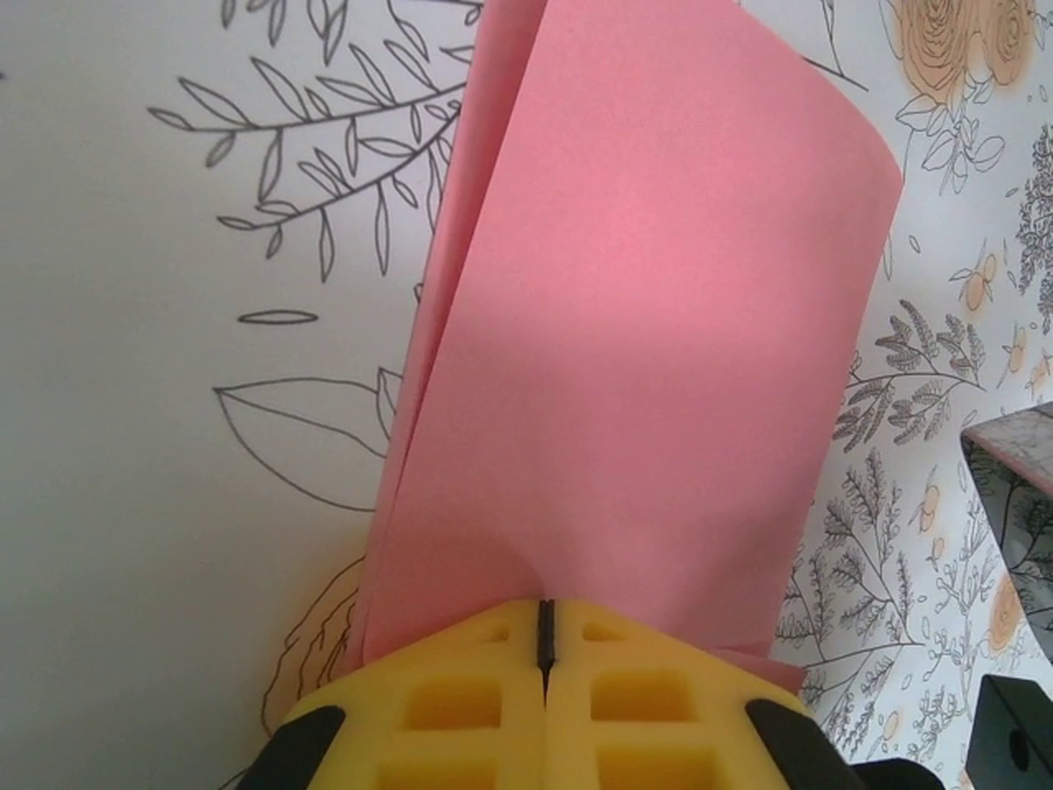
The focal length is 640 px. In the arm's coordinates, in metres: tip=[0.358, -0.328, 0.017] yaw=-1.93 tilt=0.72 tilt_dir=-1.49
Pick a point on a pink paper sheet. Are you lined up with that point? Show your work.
Pink paper sheet: at (634, 336)
Spot straight below the gripper: (535, 624)
Gap right in the image ≈ 0.018 m
Gap up in the image ≈ 0.042 m
Image right, in the arm's axes = (cos(yaw), sin(yaw)) = (cos(-1.93), sin(-1.93)) = (-0.352, -0.936)
Image up, in the arm's axes = (-sin(yaw), cos(yaw)) = (0.936, -0.352)
Move = gap right × image right + gap up × image up = 0.018 × (-0.352, -0.936) + 0.042 × (0.936, -0.352) = (0.033, -0.032) m
Goal = tip + move = (0.358, -0.328) + (0.033, -0.032) = (0.391, -0.360) m
Distance to move = √(0.033² + (-0.032)²) = 0.046 m
Lined up (within 0.02 m)? 0.046 ≥ 0.02, so no
